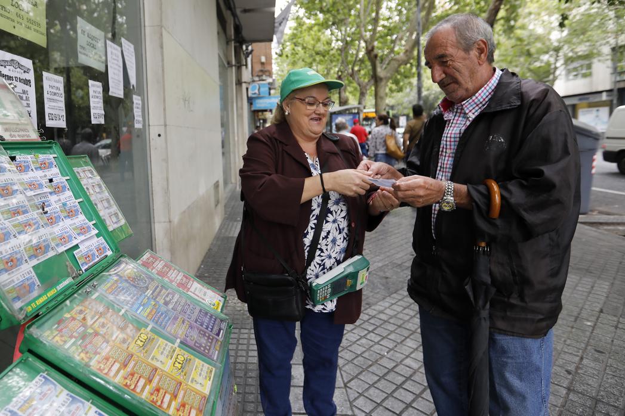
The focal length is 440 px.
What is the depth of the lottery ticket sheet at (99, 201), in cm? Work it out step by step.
Endpoints: (83, 166), (118, 227)
Real span ~ 31.0 cm
Apparent span = sqrt((118 - 83)**2 + (227 - 166)**2) = 70 px
Distance from the camera = focal length * real span / apparent span = 440 * 31.0 / 70 = 194.9 cm
